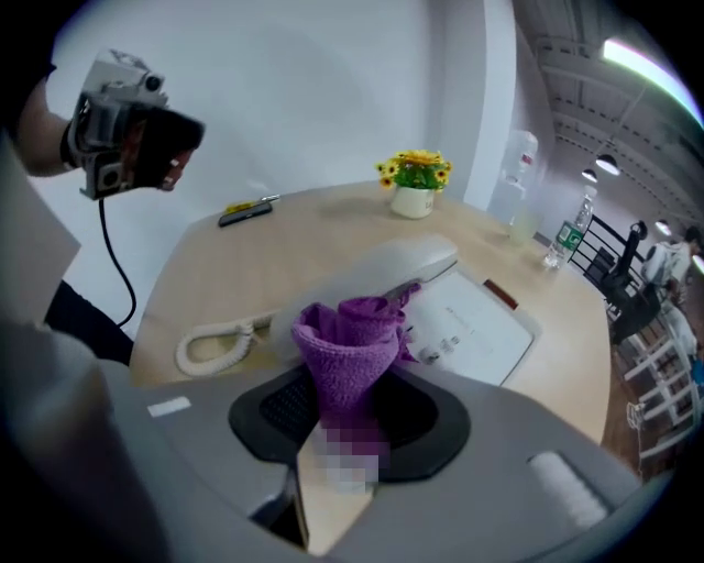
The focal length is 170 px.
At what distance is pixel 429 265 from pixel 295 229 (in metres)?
0.321

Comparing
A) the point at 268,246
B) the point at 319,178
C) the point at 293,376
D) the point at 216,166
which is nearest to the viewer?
the point at 293,376

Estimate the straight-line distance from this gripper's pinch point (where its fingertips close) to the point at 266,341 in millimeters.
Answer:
105

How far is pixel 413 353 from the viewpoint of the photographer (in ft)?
0.380

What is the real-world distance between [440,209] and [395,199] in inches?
7.19

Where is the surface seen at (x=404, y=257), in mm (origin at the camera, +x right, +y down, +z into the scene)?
(44, -18, 139)

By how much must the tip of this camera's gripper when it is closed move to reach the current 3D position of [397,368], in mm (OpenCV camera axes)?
(31, -4, -25)

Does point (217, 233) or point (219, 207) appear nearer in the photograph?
point (217, 233)

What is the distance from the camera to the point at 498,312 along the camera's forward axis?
116 millimetres

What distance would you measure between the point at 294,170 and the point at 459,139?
0.908 meters

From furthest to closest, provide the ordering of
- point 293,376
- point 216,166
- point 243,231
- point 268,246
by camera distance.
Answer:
point 216,166
point 243,231
point 268,246
point 293,376

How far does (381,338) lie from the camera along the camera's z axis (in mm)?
83

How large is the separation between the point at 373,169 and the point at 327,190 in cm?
29.7

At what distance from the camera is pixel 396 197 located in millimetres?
400

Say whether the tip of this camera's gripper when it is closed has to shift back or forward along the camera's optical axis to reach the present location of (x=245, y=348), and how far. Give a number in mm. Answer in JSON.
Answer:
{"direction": "forward", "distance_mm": 40}

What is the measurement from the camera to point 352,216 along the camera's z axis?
415mm

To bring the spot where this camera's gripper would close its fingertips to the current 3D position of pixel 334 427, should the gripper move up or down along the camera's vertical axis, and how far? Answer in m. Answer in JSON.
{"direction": "down", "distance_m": 0.046}

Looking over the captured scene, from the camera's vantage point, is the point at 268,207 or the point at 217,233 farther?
the point at 268,207

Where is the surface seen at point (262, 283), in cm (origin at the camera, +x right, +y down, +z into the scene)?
(-14.0, 0.7, 23.7)

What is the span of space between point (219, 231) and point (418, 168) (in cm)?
55.2

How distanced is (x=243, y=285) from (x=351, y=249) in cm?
19.4

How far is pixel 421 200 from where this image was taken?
379mm

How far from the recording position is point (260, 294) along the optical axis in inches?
8.67

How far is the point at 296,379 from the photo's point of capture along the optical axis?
7.0cm

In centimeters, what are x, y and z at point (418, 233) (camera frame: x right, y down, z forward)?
(14.6, -10.0, 35.0)

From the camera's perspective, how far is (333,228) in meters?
0.365

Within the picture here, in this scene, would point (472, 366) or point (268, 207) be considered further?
point (268, 207)
